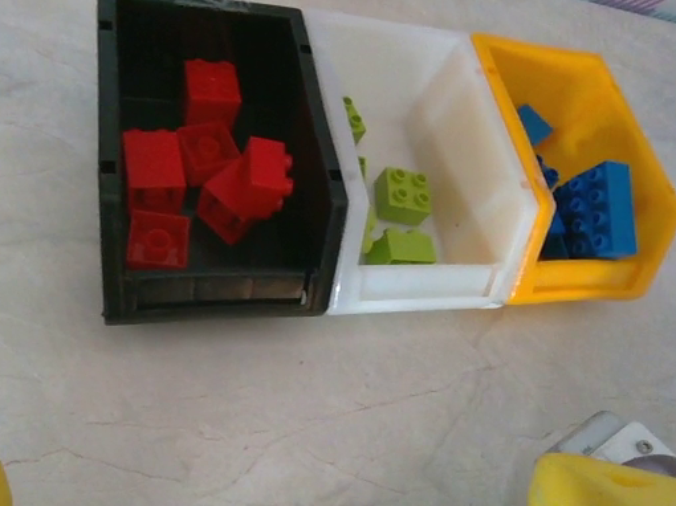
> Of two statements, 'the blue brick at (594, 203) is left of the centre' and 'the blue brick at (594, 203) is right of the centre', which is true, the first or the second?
the second
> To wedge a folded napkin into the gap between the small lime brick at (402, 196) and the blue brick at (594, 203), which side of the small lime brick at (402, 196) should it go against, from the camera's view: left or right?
right
